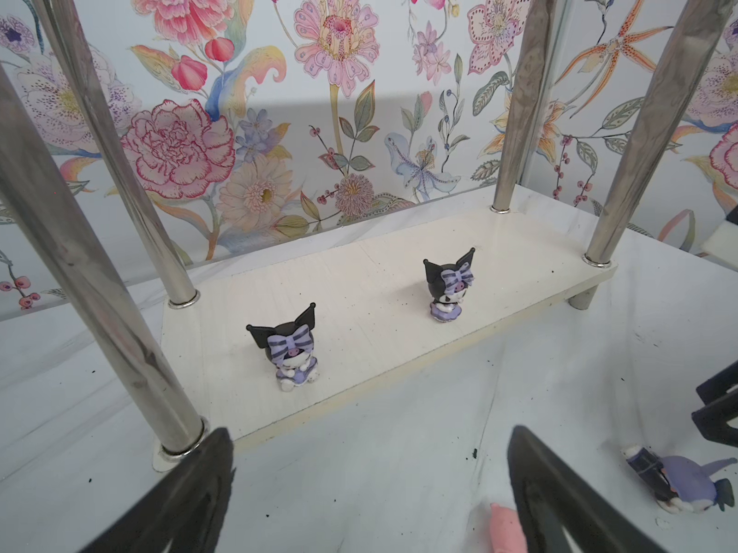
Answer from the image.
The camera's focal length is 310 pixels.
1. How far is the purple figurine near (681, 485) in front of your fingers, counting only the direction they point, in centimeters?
7.0
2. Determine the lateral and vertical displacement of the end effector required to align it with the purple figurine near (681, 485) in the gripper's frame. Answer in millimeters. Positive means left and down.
[-225, 143]
